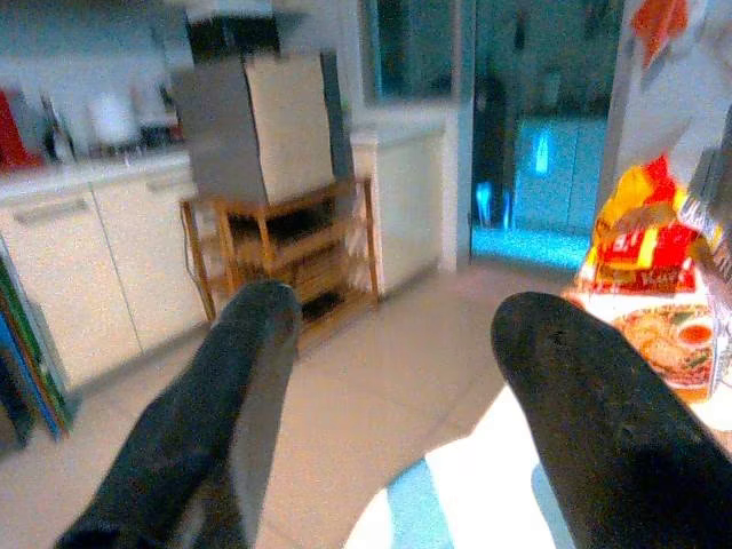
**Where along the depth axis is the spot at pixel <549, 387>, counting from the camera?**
8.1 cm.

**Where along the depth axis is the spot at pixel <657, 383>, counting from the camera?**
6.6 cm.

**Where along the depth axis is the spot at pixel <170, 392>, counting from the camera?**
6.6 cm.

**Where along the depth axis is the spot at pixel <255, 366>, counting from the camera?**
7.1 cm.

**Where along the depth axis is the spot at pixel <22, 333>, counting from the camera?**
133.1 cm.

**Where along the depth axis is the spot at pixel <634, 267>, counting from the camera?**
32.4 cm.

